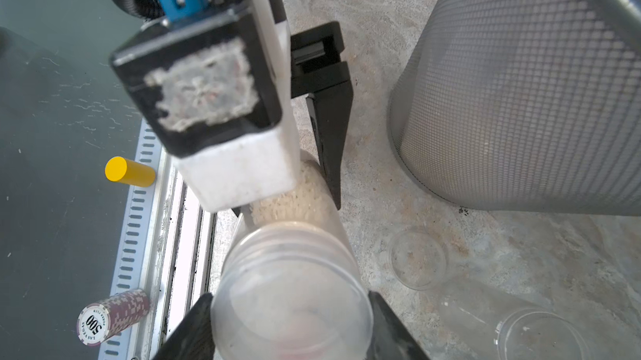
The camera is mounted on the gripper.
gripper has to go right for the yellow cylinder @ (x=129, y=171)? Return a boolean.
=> False
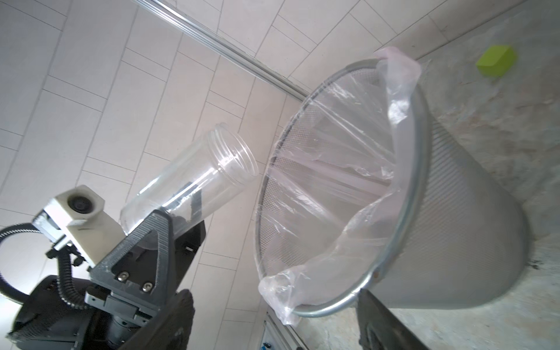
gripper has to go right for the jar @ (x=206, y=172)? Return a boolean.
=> False
